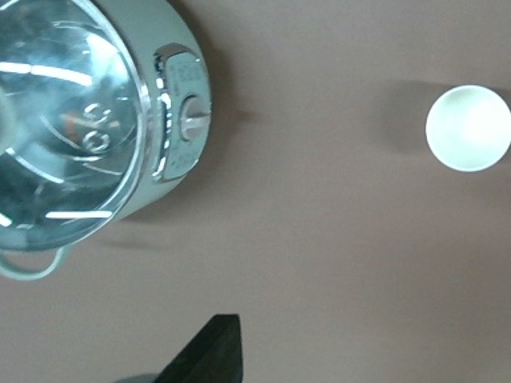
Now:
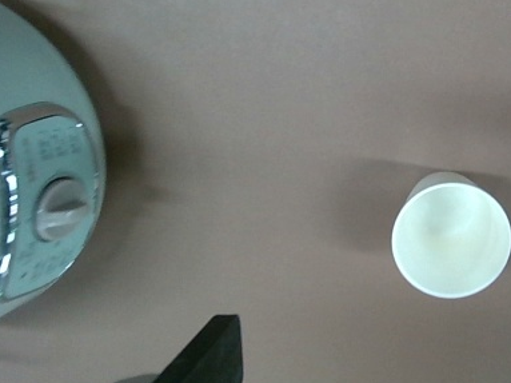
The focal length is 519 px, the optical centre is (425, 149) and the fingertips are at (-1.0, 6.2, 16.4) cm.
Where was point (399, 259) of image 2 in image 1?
[431, 143]
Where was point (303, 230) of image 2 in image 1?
[356, 137]
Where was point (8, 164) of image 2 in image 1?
[165, 84]
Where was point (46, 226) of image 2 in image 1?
[186, 128]
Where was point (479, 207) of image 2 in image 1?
[489, 109]
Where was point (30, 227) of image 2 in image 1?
[177, 128]
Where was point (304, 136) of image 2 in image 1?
[355, 65]
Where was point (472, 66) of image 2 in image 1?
[481, 5]
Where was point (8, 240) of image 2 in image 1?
[165, 146]
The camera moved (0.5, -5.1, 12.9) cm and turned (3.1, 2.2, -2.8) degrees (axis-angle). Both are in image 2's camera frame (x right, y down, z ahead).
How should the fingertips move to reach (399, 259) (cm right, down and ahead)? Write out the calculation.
In image 1: (431, 143)
Lens distortion: small
Without the rotation = (431, 143) rotated by (-3.1, -2.2, 2.8) degrees = (411, 171)
Disparity in y = 171 - 259 = -88 px
Pixels from centre = 171 - 149 = 22 px
Depth = (focal length * move down - pixels from centre * move ahead) / disparity = (519 * (-5.1) - 22 * 12.9) / (-88) = (-2646.9 - 283.8) / (-88) = -2930.7 / (-88) = 33.3 cm
Right of the camera = (x - centre x) * depth / focal length = (399 - 425) * 33.3 / 519 = -1.7 cm
Down from the camera = (y - centre y) * depth / focal length = (259 - 149) * 33.3 / 519 = 7.1 cm
Offset = (right, down, depth) - fingertips = (-1.7, 7.1, 33.3) - (-1.0, 6.2, 16.4) = (-0.7, 0.9, 16.9) cm
Would the fingertips close on that exact spot? no
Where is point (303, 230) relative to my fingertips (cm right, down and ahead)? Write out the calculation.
In image 1: (356, 137)
Lens distortion: small
Without the rotation = (356, 137) rotated by (-3.1, -2.2, 2.8) degrees = (336, 161)
Disparity in y = 161 - 230 = -69 px
Pixels from centre = 161 - 149 = 12 px
Depth = (focal length * move down - pixels from centre * move ahead) / disparity = (519 * (-5.1) - 12 * 12.9) / (-69) = (-2646.9 - 154.8) / (-69) = -2801.7 / (-69) = 40.6 cm
Right of the camera = (x - centre x) * depth / focal length = (303 - 425) * 40.6 / 519 = -9.5 cm
Down from the camera = (y - centre y) * depth / focal length = (230 - 149) * 40.6 / 519 = 6.3 cm
Offset = (right, down, depth) - fingertips = (-9.5, 6.3, 40.6) - (-1.0, 6.2, 16.4) = (-8.5, 0.1, 24.2) cm
Would the fingertips close on that exact spot? no
